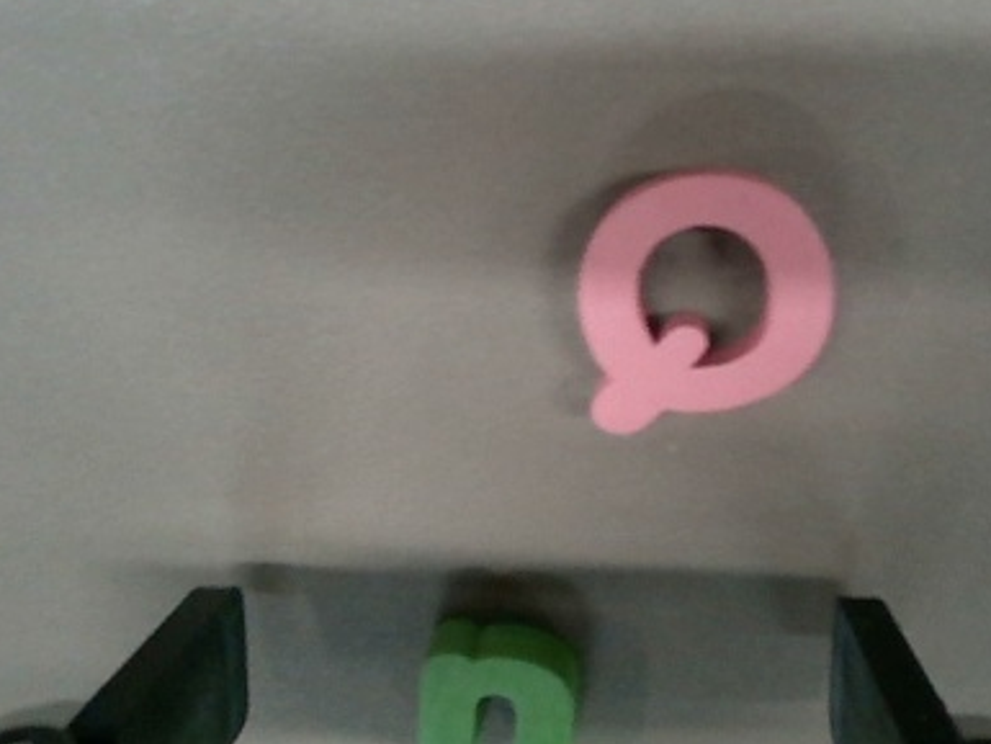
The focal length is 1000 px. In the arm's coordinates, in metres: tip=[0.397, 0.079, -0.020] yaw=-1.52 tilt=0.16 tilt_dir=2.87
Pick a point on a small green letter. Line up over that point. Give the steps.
Small green letter: at (523, 665)
Spot straight below the gripper: (540, 642)
Offset right in the picture ≈ -0.001 m
Offset up in the picture ≈ 0.009 m (measured in the arm's xy plane; from this camera angle, the point appears below the landing spot)
Picture right, in the arm's axes = (cos(yaw), sin(yaw)) = (cos(-1.52), sin(-1.52)) = (0.051, -0.999)
Picture up, in the arm's axes = (-sin(yaw), cos(yaw)) = (0.999, 0.051)
Move = offset right × picture right + offset up × picture up = -0.001 × (0.051, -0.999) + 0.009 × (0.999, 0.051) = (0.009, 0.001) m
New position = tip + move = (0.397, 0.079) + (0.009, 0.001) = (0.406, 0.080) m
Length of the move = √(0.009² + 0.001²) = 0.009 m
Lined up already (within 0.02 m)? 0.009 < 0.02, so yes
